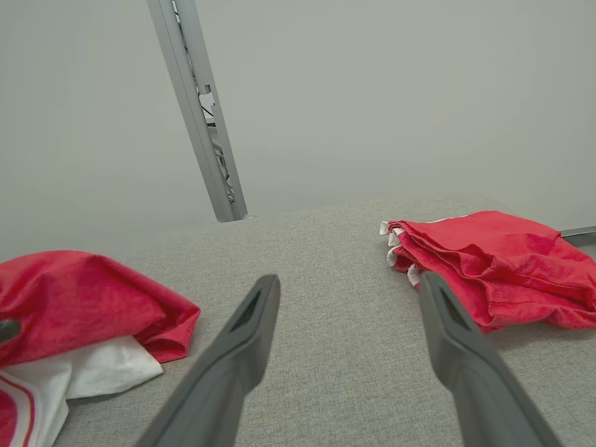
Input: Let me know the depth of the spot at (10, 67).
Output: 63.4 cm
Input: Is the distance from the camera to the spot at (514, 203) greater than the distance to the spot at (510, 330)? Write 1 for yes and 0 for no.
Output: 1
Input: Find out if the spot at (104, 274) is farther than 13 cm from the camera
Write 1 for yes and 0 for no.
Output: 1
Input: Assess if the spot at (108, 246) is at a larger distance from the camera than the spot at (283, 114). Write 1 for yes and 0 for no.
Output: 0
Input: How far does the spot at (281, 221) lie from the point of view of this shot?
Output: 45.5 cm
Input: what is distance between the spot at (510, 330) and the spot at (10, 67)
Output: 81.1 cm
